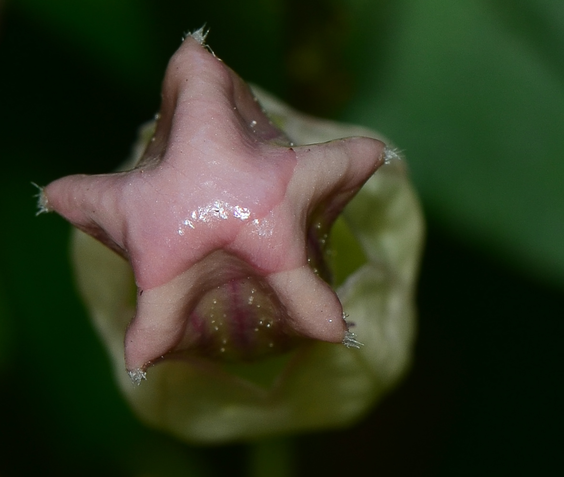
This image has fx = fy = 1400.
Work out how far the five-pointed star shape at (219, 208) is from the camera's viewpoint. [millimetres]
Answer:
about 58 millimetres
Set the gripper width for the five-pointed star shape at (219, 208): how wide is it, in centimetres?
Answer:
about 1.3 centimetres
